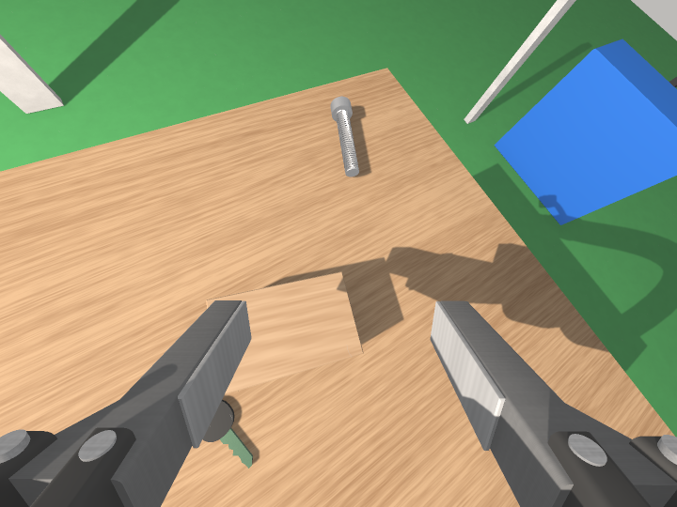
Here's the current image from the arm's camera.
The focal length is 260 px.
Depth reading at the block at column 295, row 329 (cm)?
The camera is 14.0 centimetres from the block at column 295, row 329.
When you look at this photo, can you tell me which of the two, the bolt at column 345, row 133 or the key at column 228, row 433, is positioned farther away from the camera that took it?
It's the bolt.
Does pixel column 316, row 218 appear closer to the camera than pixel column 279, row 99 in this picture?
yep
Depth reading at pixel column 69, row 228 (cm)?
It's about 16.8 centimetres away.
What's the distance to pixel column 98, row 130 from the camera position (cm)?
Somewhere near 112.7 centimetres.
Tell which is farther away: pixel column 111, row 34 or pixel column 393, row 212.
pixel column 111, row 34
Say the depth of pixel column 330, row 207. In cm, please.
Pixel column 330, row 207 sits about 20.7 centimetres away.
